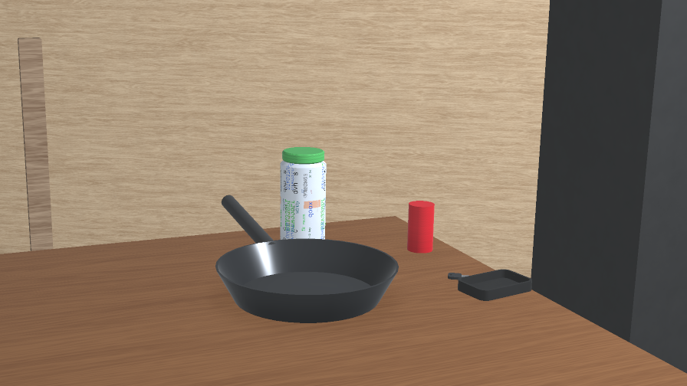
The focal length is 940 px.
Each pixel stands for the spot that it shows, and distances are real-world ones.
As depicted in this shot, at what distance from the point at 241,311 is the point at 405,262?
12.18 inches

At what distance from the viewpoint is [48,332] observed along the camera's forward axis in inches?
43.81

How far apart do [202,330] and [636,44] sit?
188.2cm

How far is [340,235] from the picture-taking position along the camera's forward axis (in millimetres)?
1538

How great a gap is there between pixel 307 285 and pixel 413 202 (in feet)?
0.855

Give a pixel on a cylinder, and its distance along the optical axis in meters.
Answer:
(420, 227), 1.441 meters

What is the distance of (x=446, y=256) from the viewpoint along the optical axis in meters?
1.435

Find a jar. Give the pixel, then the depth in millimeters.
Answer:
[303, 194], 1415 millimeters

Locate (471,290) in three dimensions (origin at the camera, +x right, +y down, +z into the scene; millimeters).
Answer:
(171, 131, 1262)

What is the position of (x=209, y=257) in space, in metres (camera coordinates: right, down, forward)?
(-0.200, 0.097, 1.409)

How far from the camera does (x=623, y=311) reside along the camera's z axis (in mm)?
2762

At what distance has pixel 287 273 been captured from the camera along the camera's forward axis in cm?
133.0

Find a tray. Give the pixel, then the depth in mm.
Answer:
(494,285), 1301 mm

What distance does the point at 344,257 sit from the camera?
4.383ft

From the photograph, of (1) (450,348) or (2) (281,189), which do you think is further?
(2) (281,189)

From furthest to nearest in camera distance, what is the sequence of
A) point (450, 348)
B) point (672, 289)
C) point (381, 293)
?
point (672, 289)
point (381, 293)
point (450, 348)

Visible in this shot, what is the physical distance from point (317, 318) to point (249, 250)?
0.203m

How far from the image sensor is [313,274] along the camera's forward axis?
52.30 inches

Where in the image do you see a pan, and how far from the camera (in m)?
(303,275), 1.324 m

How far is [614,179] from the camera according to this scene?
9.036 ft

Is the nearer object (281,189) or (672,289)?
(281,189)
